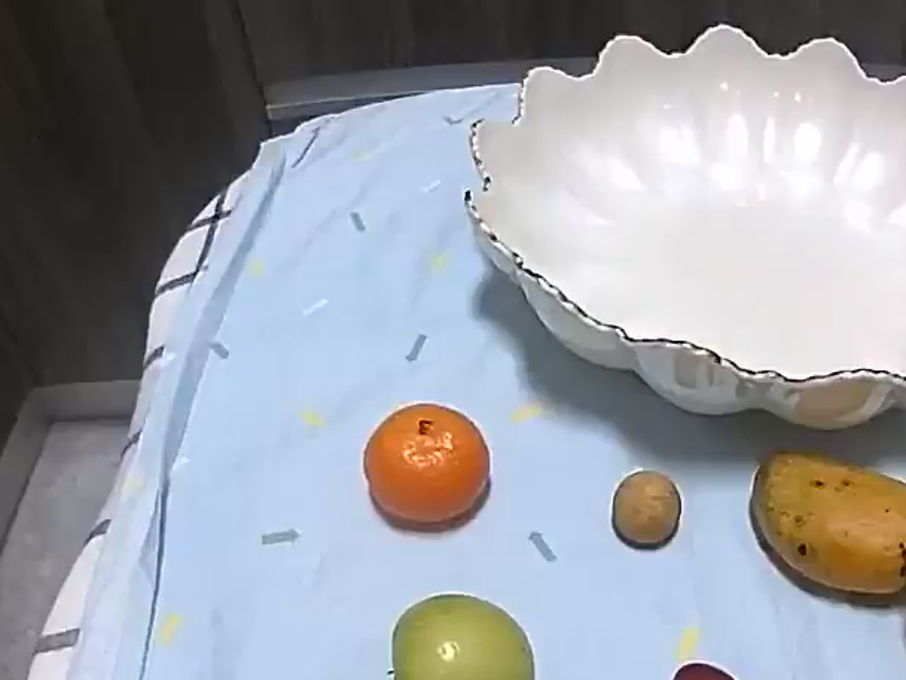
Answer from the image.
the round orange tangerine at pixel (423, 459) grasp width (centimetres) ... 4.6
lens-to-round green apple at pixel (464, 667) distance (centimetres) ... 26.9
